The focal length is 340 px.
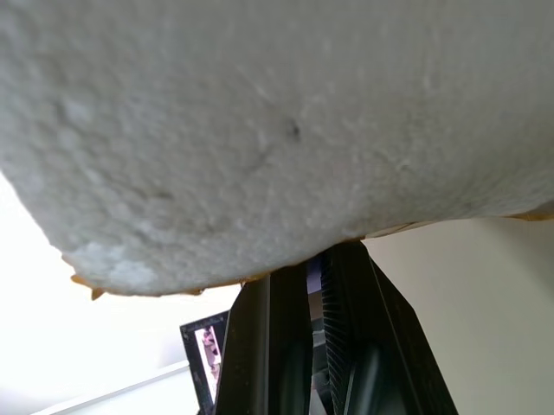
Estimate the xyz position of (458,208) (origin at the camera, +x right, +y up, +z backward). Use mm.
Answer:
(34, 0, -64)

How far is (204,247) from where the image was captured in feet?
0.171

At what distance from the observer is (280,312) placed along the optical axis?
64 mm

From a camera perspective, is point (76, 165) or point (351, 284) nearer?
point (76, 165)

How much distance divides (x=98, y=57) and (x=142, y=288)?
0.034 meters

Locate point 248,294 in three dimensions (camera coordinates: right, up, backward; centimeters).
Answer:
(-0.5, -1.7, -6.8)

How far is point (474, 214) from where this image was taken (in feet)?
0.226

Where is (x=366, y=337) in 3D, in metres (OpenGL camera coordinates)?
(0.016, -0.023, -0.060)

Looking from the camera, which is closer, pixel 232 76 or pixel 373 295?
pixel 232 76

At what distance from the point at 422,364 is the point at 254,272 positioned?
0.033 metres

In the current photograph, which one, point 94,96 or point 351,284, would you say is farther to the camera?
point 351,284

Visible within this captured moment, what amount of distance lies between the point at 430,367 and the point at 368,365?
10 mm

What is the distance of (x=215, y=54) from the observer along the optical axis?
40 mm

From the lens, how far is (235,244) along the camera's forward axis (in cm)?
5.3

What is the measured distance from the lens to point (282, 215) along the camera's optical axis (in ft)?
0.171

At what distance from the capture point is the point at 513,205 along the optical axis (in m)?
0.069

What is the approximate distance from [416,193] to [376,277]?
0.066ft

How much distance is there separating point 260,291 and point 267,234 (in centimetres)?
1.9

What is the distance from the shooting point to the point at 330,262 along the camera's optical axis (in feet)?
0.233

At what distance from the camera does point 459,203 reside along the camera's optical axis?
2.45 inches

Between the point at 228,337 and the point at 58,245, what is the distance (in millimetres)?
32
